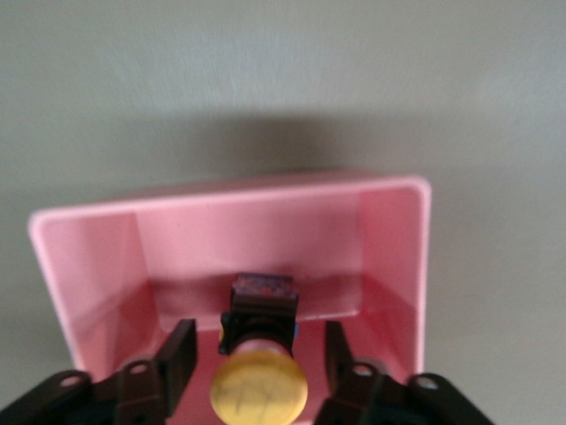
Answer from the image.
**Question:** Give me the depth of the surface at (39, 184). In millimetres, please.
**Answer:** About 185 millimeters.

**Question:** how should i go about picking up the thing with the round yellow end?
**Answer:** line the fingers up on either side of it and close gently so it doesn't slip or get squashed.

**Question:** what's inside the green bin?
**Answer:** the bin is actually pink, not green.

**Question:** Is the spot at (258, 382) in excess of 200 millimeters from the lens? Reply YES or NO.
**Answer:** NO

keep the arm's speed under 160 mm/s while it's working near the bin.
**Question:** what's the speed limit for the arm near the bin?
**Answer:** the arm should stay under 160 mm/s near the bin.

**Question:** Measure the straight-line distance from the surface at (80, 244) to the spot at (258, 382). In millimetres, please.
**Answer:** It's about 91 millimeters.

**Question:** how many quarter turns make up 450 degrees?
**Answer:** 450 degrees is five quarter turns, since each one is 90 degrees.

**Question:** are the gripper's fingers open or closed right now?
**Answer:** the gripper is open, with its two black fingers spread apart.

